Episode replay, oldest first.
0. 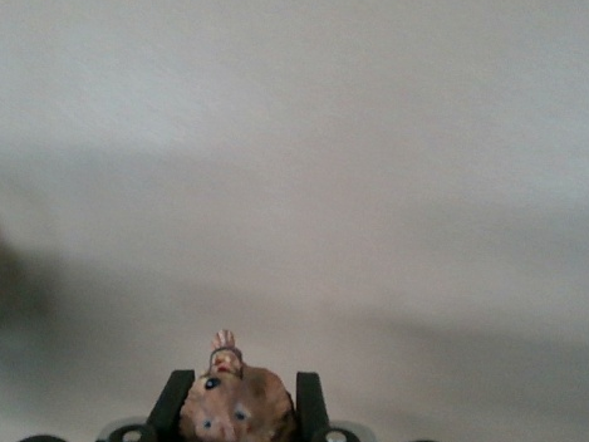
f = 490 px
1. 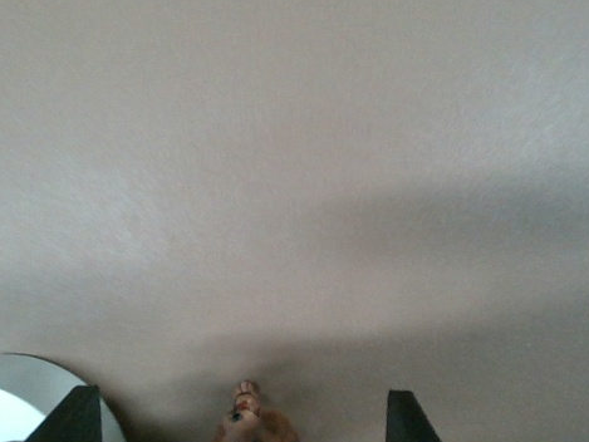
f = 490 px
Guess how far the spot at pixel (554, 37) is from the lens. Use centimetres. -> 21.1 centimeters
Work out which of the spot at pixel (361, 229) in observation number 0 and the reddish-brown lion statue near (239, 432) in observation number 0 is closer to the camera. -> The reddish-brown lion statue near (239, 432) in observation number 0
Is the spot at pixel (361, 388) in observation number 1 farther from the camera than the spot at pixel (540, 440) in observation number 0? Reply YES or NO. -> NO
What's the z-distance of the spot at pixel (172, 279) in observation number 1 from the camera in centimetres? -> 21.7 centimeters
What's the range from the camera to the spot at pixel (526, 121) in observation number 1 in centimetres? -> 21.2 centimeters
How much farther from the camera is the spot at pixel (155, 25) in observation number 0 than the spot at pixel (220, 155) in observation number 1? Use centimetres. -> 6.0 centimeters
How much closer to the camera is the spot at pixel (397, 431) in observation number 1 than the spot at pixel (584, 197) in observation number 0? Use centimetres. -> 11.6 centimeters
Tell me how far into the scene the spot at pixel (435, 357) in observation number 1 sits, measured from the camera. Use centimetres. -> 21.3 centimeters
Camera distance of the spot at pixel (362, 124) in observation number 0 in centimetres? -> 26.5 centimeters
